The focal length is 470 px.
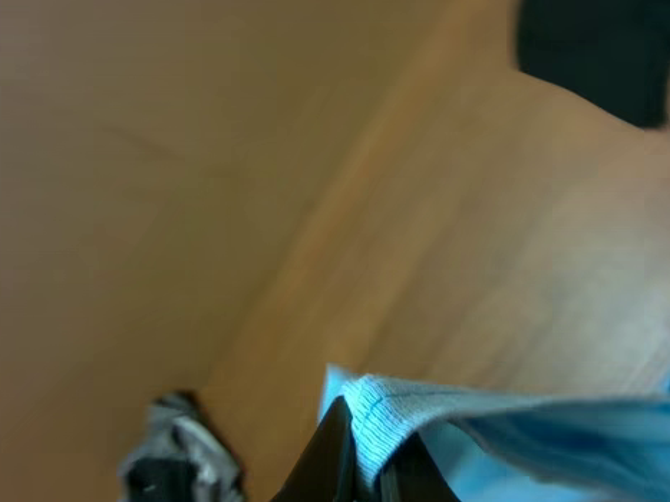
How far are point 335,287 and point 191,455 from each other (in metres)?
0.407

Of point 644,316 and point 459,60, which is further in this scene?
point 459,60

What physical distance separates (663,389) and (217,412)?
0.756m

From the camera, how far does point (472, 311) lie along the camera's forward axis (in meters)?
0.578

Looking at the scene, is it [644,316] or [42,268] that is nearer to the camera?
[644,316]

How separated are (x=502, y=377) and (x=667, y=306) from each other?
0.616 ft

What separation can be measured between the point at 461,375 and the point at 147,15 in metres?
0.569

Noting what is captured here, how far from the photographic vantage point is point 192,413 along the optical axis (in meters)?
0.920

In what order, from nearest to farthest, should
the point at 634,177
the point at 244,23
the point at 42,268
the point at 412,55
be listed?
the point at 634,177
the point at 244,23
the point at 42,268
the point at 412,55

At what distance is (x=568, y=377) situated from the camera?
479 millimetres

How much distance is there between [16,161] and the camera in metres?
0.570

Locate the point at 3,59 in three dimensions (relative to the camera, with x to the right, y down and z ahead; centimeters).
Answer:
(-34.9, -20.3, 51.1)

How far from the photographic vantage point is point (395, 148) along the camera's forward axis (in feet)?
2.431

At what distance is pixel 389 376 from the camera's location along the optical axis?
2.121 ft

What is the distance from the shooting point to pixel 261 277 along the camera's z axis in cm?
87.6

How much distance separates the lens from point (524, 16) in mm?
622

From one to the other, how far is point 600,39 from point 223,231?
59.9 centimetres

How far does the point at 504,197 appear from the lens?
583mm

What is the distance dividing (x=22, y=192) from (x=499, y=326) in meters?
0.606

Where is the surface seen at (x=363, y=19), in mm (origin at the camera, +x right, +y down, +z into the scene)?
(43, -340, 680)

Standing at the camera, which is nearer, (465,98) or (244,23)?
(244,23)

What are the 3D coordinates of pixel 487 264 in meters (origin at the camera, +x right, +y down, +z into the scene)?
(0.193, 0.017, 0.578)

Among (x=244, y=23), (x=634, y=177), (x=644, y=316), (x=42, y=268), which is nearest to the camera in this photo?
(x=644, y=316)
